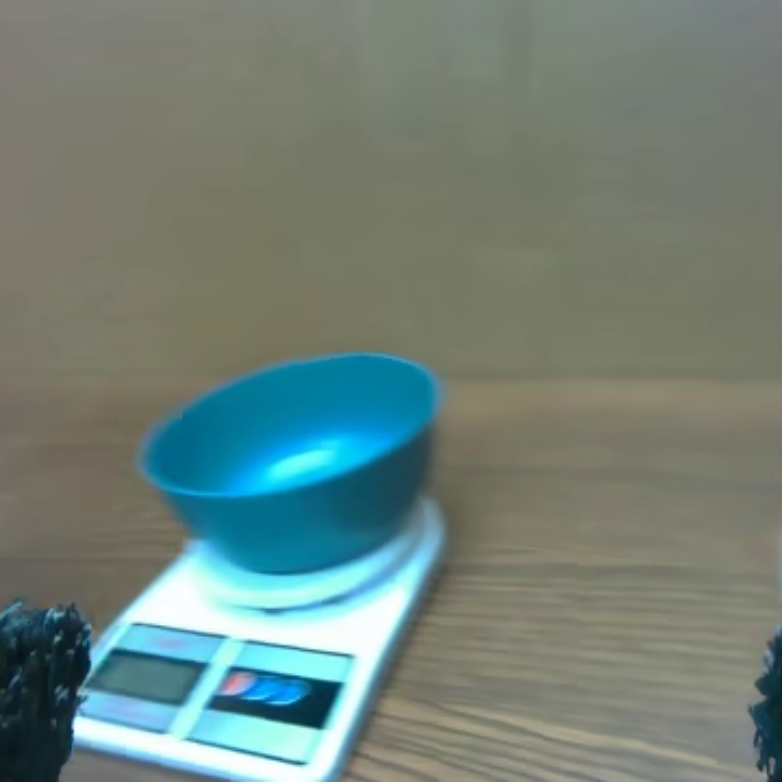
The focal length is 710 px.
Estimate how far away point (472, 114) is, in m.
0.580
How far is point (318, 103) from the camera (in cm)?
62.4
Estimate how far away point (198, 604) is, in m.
0.383
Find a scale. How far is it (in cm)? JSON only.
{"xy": [244, 654], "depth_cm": 34.5}
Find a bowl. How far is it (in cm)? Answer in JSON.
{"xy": [287, 463], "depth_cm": 46.7}
